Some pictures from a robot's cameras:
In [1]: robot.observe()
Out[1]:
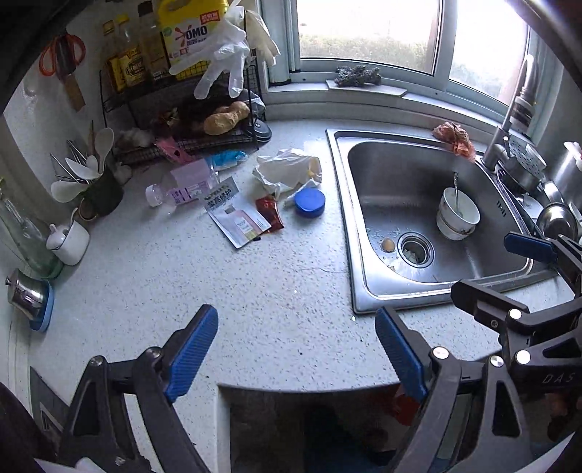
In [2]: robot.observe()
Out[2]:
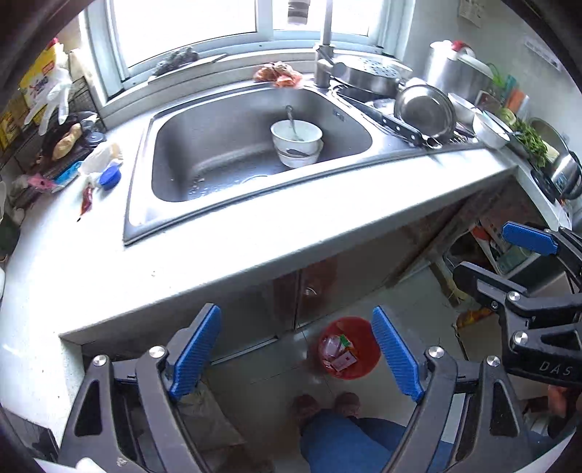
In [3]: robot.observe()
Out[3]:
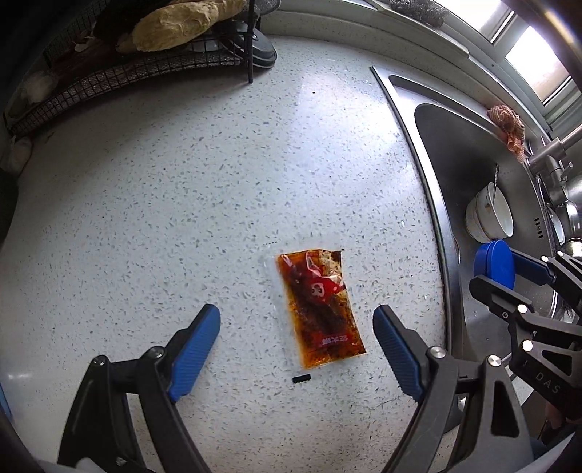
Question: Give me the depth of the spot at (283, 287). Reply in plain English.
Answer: Maybe 12.5 cm.

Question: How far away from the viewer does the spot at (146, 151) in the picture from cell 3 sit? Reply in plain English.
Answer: About 13.2 cm from the camera.

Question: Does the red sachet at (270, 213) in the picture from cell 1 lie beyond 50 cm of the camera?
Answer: No

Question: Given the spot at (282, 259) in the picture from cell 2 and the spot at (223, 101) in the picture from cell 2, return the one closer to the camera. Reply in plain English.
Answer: Pretty sure it's the spot at (282, 259) in the picture from cell 2.

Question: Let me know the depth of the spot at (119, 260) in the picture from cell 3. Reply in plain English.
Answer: 11.1 cm from the camera.

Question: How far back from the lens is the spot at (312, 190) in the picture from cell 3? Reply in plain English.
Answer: 14.4 cm or so.

